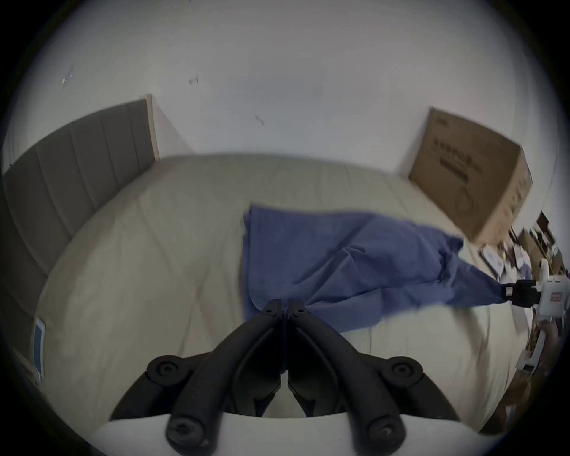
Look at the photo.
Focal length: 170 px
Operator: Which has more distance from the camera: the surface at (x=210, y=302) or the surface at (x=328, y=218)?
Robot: surface at (x=328, y=218)
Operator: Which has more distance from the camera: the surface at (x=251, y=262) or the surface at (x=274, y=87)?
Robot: surface at (x=274, y=87)
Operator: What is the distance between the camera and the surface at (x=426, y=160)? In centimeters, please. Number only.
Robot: 68.8
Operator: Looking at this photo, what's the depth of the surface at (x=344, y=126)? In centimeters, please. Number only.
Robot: 69.5
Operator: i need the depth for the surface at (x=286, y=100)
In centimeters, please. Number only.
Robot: 61.7
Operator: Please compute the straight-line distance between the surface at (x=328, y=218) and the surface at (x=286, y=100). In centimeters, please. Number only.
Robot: 60.7
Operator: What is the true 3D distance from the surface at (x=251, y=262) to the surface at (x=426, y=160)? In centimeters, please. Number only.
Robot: 105.1
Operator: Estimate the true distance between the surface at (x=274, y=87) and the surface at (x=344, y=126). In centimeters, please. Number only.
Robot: 38.0
